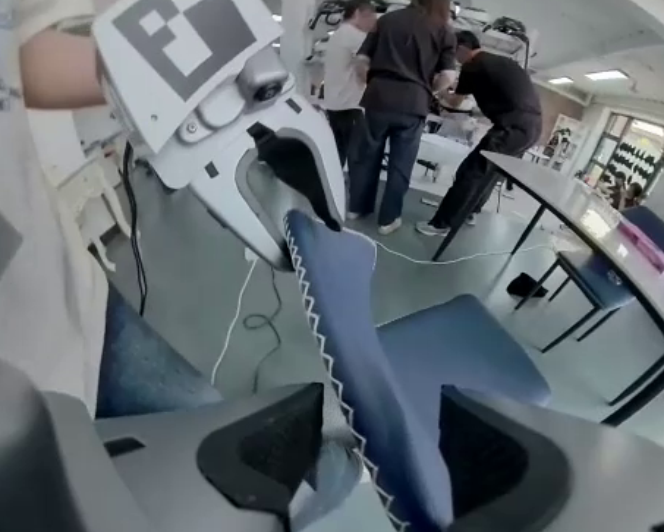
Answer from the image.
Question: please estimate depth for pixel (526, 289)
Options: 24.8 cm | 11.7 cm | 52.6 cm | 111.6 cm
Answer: 111.6 cm

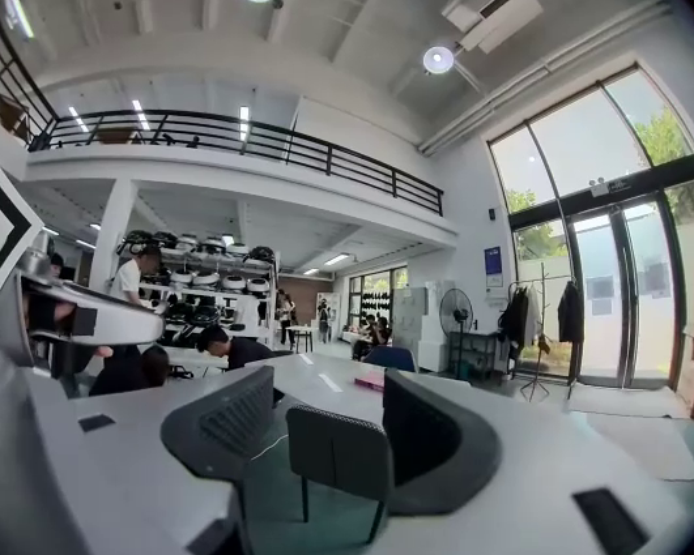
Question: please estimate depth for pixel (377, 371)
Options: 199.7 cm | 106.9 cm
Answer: 106.9 cm

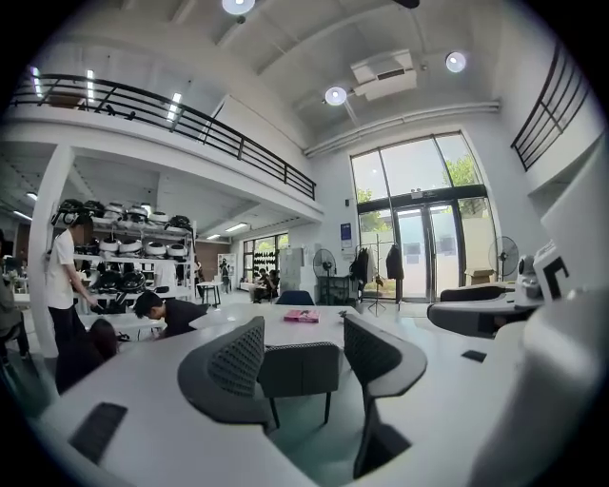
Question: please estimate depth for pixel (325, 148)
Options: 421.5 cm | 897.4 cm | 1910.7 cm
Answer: 421.5 cm

